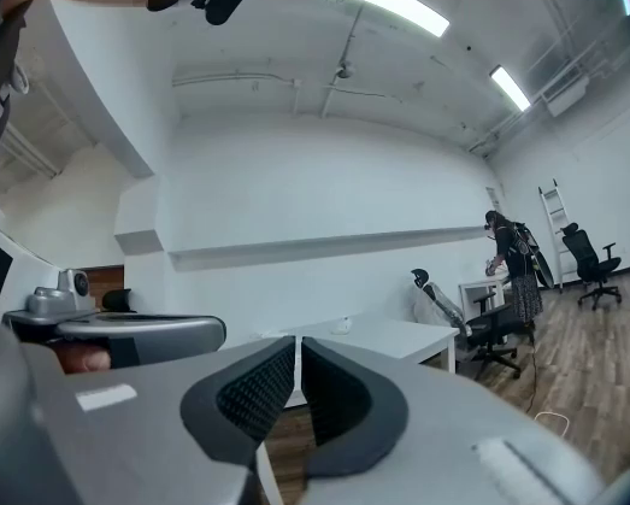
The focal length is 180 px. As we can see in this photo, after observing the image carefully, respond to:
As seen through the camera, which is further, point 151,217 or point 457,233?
point 457,233

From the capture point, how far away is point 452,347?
0.685 metres

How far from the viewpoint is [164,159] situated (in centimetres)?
123.7

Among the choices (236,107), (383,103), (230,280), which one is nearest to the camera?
(230,280)

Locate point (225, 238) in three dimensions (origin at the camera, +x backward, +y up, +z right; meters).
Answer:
(-1.331, 0.112, -0.697)

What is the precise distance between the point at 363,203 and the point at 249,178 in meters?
1.093

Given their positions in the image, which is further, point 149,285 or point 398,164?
point 398,164

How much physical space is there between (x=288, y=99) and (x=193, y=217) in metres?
1.598

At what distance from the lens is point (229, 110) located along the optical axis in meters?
1.590

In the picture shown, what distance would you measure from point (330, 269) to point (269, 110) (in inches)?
74.49

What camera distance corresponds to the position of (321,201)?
1617mm

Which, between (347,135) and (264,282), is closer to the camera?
(264,282)

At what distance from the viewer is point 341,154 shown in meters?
1.821

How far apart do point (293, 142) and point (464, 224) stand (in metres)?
2.437

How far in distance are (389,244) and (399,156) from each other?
47.17 inches

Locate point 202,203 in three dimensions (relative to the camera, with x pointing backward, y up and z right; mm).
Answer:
(-1339, 412, -933)

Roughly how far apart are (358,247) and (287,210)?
776mm

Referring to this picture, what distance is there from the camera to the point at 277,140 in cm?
166.6

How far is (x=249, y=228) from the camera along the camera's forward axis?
4.585ft

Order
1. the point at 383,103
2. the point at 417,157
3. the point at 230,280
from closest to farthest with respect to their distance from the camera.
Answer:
the point at 230,280 < the point at 383,103 < the point at 417,157

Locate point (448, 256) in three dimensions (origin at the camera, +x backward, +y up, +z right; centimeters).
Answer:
(-207.6, -5.3, 172.6)

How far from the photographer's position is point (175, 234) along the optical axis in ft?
4.018

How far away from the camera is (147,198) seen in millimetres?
1056
